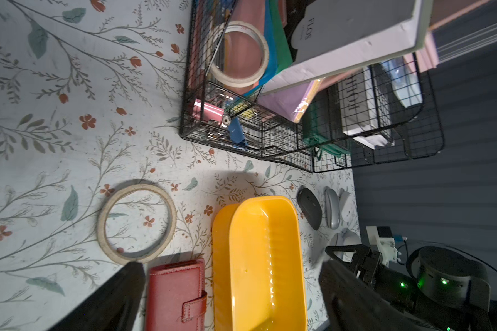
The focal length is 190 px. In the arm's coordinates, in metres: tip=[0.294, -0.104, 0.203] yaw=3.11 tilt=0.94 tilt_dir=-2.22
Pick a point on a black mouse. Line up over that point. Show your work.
Black mouse: at (308, 203)
Spot straight below the gripper: (137, 237)
Error right in the picture ≈ 0.378 m
Error up in the picture ≈ 0.051 m
Picture right, in the arm's axes = (cos(yaw), sin(yaw)) = (cos(3.11), sin(3.11)) = (-1.000, 0.032)
Picture up, in the arm's axes = (-sin(yaw), cos(yaw)) = (-0.032, -1.000)
Move = error right * picture right + error up * picture up = 0.378 * (-1.000, 0.032) + 0.051 * (-0.032, -1.000) = (-0.380, -0.039) m
Target = tip + move = (0.294, -0.104) + (-0.380, -0.039) = (-0.086, -0.143) m
Length of the move = sqrt((-0.380)^2 + (-0.039)^2) = 0.382 m
Lined up already (within 0.02 m)? 0.382 >= 0.02, so no
